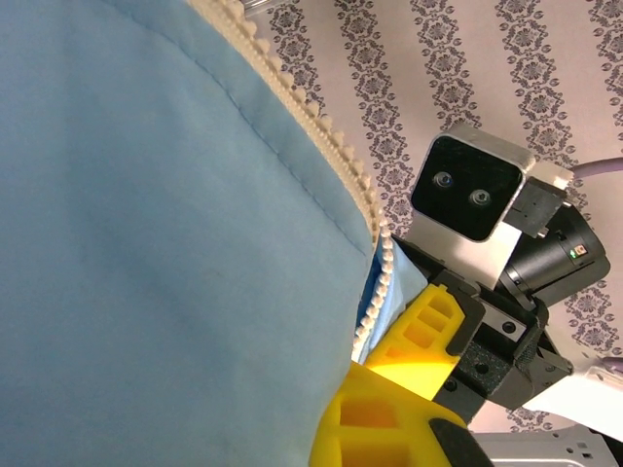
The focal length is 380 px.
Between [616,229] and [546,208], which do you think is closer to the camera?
[546,208]

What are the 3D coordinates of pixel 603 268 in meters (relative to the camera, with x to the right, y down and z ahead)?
(0.189, 0.020, 0.240)

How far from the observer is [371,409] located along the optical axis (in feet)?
0.24

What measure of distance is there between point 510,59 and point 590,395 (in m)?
0.58

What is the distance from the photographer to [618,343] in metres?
0.64

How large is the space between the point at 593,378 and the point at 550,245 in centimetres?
13.5

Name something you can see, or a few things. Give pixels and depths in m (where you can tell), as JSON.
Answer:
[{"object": "cream zipper teeth", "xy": [326, 130]}, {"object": "crinkly blue fabric", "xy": [146, 243], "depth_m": 0.051}]

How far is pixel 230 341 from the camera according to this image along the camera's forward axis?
0.05 meters

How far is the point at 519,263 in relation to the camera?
0.25 m

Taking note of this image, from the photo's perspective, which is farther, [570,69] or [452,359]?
[570,69]

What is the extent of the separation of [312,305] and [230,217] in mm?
20

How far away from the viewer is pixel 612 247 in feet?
2.07

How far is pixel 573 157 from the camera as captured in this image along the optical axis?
2.115 feet

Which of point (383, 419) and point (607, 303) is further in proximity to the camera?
point (607, 303)

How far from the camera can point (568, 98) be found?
64.1 cm

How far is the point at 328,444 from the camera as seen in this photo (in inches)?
2.26

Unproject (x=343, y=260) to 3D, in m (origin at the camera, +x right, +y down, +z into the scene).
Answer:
(0.007, 0.004, 0.072)
